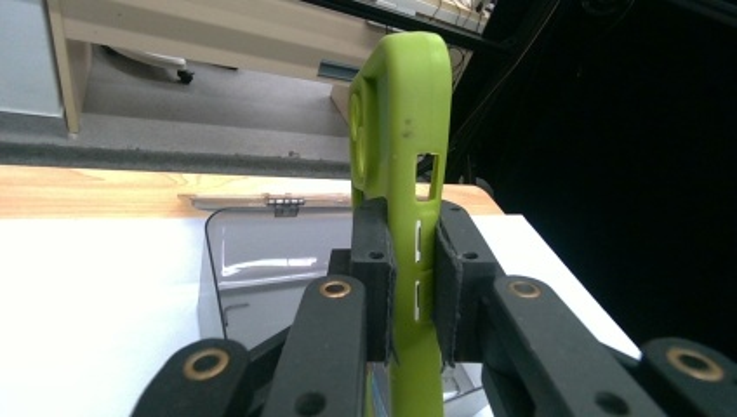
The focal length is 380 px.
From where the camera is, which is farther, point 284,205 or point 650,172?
point 650,172

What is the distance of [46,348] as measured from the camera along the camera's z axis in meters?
0.255

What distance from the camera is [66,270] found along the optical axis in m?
0.298

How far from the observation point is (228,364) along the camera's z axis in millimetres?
57

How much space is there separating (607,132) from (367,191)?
138.1 cm

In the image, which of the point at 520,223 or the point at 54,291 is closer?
the point at 54,291

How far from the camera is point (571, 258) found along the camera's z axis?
1360mm

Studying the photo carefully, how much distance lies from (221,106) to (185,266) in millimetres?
1578

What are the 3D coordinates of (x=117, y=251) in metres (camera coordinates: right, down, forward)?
(-0.219, 0.037, 0.326)

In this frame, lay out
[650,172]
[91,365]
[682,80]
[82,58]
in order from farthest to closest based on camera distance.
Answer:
1. [82,58]
2. [650,172]
3. [682,80]
4. [91,365]

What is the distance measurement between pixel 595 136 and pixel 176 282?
1.366m

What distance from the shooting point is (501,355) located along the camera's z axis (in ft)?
0.234

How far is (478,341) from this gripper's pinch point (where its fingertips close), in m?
0.042

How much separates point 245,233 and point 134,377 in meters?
0.125

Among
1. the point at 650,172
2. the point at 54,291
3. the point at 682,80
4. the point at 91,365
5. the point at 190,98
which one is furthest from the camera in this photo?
the point at 190,98

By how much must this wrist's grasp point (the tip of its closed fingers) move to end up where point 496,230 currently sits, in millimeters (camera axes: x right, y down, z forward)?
(183, 26, 459)

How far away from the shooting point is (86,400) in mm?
242

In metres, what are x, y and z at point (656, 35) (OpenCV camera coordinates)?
(0.841, -0.507, 1.097)

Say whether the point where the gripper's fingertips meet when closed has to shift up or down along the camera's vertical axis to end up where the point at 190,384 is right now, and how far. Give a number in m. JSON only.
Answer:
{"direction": "down", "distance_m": 0.018}

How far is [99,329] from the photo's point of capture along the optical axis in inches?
10.84

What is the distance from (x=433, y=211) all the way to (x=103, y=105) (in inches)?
69.49

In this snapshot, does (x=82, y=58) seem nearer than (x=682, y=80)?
No

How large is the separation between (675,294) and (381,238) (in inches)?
52.64

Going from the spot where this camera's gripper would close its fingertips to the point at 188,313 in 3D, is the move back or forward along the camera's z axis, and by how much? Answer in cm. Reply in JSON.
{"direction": "forward", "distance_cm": 19.4}

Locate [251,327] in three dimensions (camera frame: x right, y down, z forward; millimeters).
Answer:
(-100, 101, 318)

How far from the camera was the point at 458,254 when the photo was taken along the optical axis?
0.080 meters

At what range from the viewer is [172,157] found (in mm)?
1383
